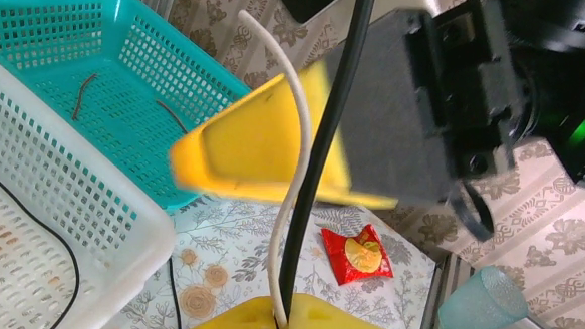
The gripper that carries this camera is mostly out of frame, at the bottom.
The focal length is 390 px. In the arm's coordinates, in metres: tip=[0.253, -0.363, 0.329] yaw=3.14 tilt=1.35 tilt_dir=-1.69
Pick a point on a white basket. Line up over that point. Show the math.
White basket: pixel (14, 273)
Where the gripper would land: (284, 317)
Error right in the image ≈ -0.132 m
Error up in the image ≈ 0.167 m
Image right, in the arm's axes = (cos(yaw), sin(yaw)) = (cos(3.14), sin(3.14)) = (-1.000, 0.002)
Image up, in the arm's axes = (-sin(yaw), cos(yaw)) = (-0.002, -1.000)
Move = error right × image right + error up × image up = -0.132 × (-1.000, 0.002) + 0.167 × (-0.002, -1.000) = (0.132, -0.167) m
Target = tip + move = (0.253, -0.363) + (0.132, -0.167) = (0.385, -0.530) m
Distance to move = √(0.132² + (-0.167)²) = 0.213 m
Lined up before moving (within 0.02 m)? 0.213 ≥ 0.02, so no
